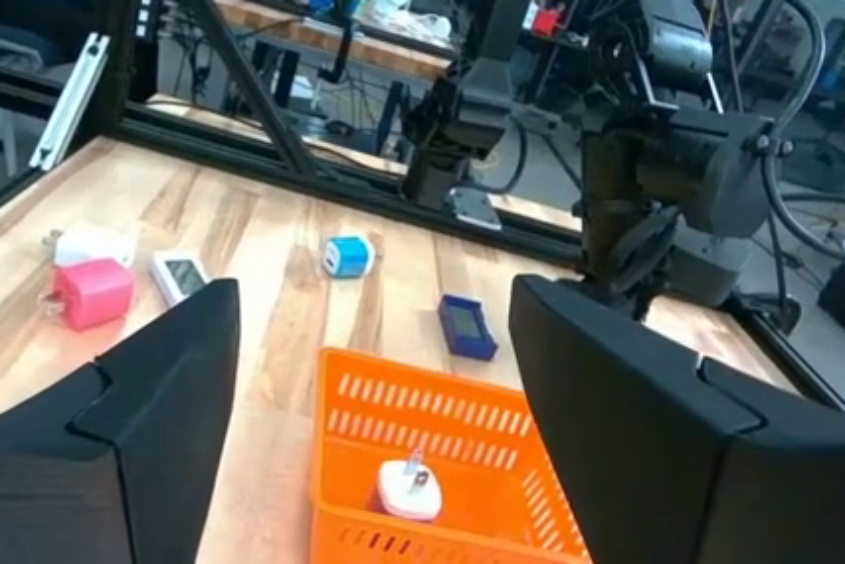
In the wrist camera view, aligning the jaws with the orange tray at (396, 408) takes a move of 2.9 centimeters right and 19.3 centimeters down.
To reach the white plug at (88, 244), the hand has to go left.
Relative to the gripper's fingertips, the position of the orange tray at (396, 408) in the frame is lower.
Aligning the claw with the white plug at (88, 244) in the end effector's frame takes 18.3 centimeters left and 13.5 centimeters down.
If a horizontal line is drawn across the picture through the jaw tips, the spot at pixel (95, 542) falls below it.
